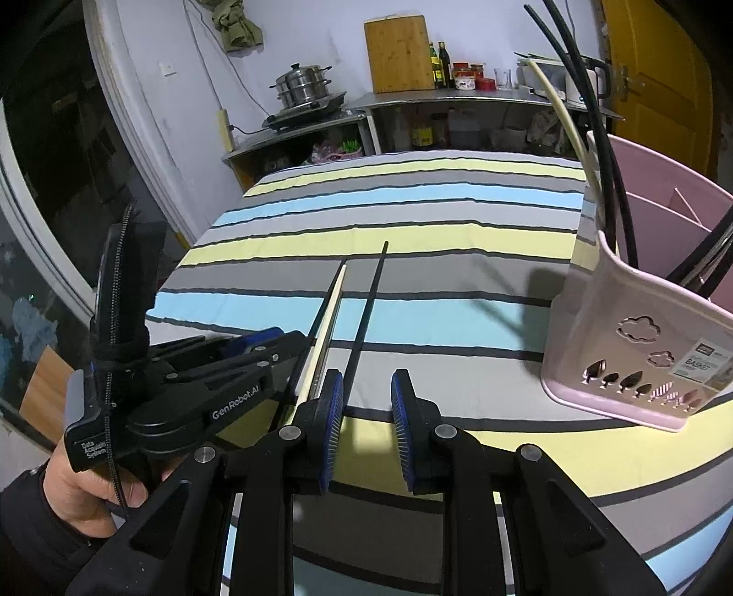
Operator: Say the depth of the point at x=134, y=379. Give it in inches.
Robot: approximately 3.4 in
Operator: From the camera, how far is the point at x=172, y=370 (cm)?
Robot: approximately 11.6 cm
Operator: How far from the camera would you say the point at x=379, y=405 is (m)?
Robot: approximately 0.175 m
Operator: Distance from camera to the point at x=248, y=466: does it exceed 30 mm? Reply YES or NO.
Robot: YES
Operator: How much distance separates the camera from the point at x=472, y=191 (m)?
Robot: approximately 0.320 m
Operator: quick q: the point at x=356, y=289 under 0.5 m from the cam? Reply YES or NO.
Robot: YES
